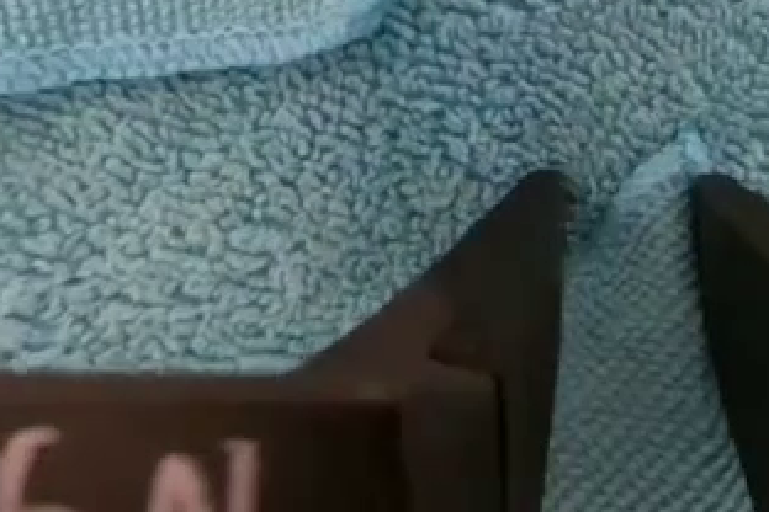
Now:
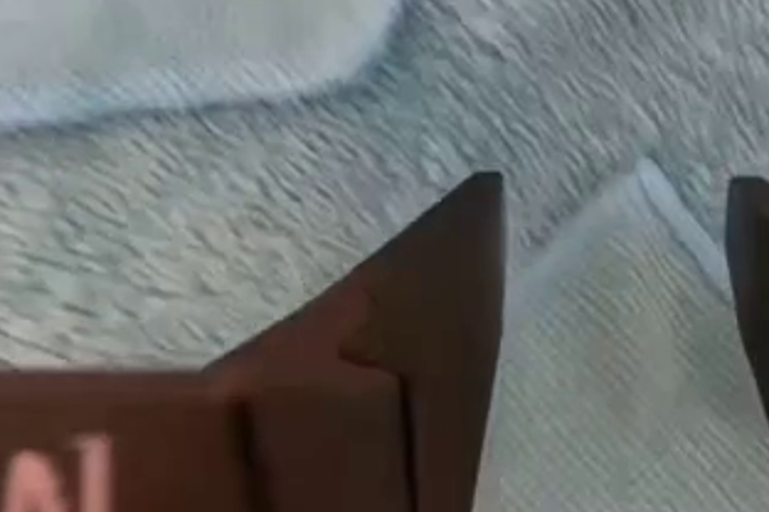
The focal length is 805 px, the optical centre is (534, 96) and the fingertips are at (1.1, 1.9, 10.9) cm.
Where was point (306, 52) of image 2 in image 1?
[304, 15]
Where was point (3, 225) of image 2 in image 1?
out of view
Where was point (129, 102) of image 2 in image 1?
[92, 75]
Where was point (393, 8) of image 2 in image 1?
out of view
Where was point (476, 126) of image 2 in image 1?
[500, 92]
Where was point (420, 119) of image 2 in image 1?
[435, 86]
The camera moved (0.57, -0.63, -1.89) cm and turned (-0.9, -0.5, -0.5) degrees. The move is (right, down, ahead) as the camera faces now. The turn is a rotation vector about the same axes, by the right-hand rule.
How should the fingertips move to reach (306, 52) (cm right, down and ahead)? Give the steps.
In image 1: (304, 15)
Lens distortion: small
Without the rotation = (304, 15) rotated by (0.9, 0.5, 0.5) degrees = (312, 0)
Disparity in y = 0 - 52 = -52 px
Pixels from centre = 0 - 96 = -96 px
Depth = (focal length * move down - pixels from centre * move ahead) / disparity = (805 * (-0.63) - (-96) * (-1.89)) / (-52) = (-507.15 - 181.44) / (-52) = -688.59 / (-52) = 13.2 cm
Right of the camera = (x - centre x) * depth / focal length = (306 - 534) * 13.2 / 805 = -3.7 cm
Down from the camera = (y - centre y) * depth / focal length = (52 - 96) * 13.2 / 805 = -0.7 cm
Offset = (right, down, depth) - fingertips = (-3.7, -0.7, 13.2) - (1.1, 1.9, 10.9) = (-4.8, -2.6, 2.3) cm
Between the fingers? no
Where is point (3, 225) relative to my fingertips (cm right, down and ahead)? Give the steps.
In image 1: out of view, so can't triangulate
Depth ≈ 12.3 cm
Right of the camera = (x - centre x) * depth / focal length = (3 - 534) * 12.3 / 805 = -8.1 cm
Down from the camera = (y - centre y) * depth / focal length = (225 - 96) * 12.3 / 805 = 2.0 cm
Offset = (right, down, depth) - fingertips = (-8.1, 2.0, 12.3) - (1.1, 1.9, 10.9) = (-9.2, 0.1, 1.4) cm
Between the fingers? no
